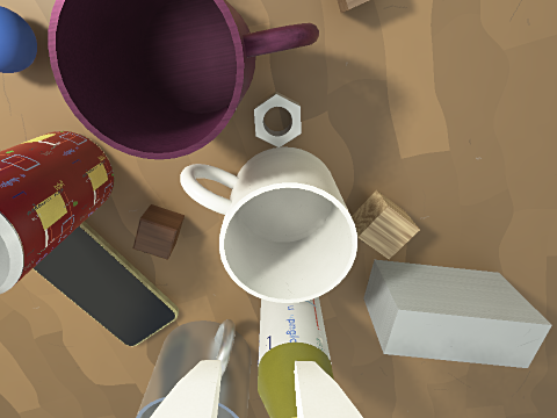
**Question:** what is distance of the cube @ 383,224 to the camera
(in meters) Just the number.
**Answer:** 0.267

**Question:** Which is farther away in this picture, the bottle @ 286,346 or the point at 136,209?
**Answer:** point at 136,209

**Question:** Could you work out the distance between the bottle @ 286,346 and the nut @ 277,135 (meters)? Just the number.
**Answer:** 0.146

**Question:** Tell me the distance from the viewpoint to the mug @ 280,224. (in meters) Just the number.
**Answer:** 0.298

**Question:** What's the depth to the nut @ 277,135 (meters)? Just the number.
**Answer:** 0.258

